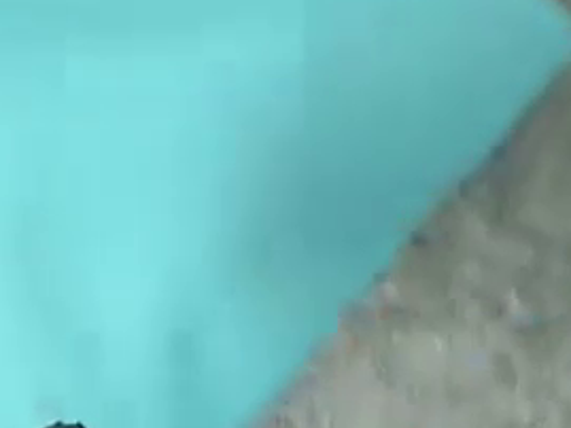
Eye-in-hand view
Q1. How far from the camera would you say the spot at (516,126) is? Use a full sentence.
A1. In camera coordinates, the spot at (516,126) has a depth of 18.8 cm.

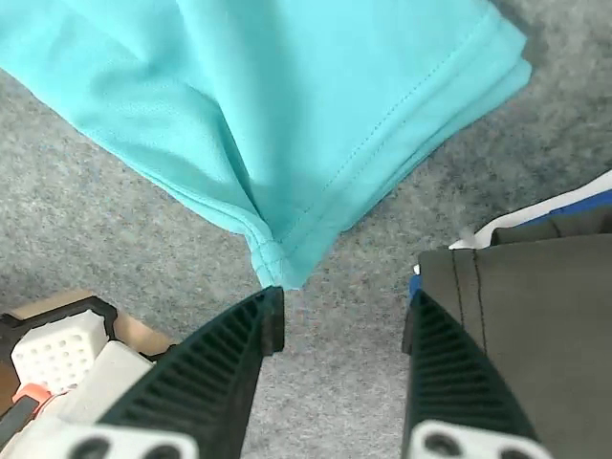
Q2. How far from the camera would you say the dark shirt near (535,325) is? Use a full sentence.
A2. In camera coordinates, the dark shirt near (535,325) has a depth of 13.8 cm.

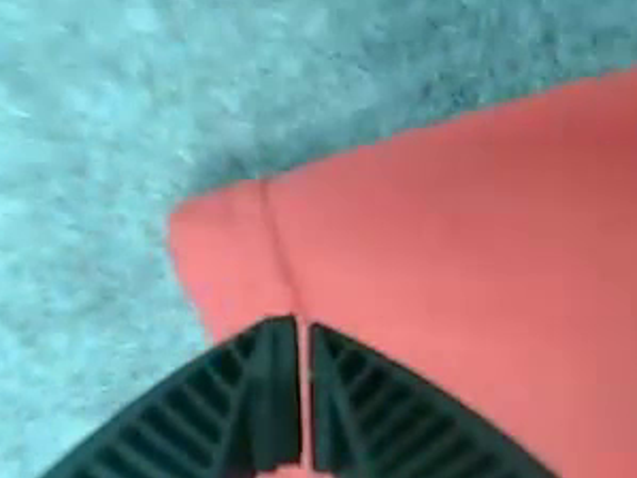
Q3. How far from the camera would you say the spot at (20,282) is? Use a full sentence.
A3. In camera coordinates, the spot at (20,282) has a depth of 19.9 cm.

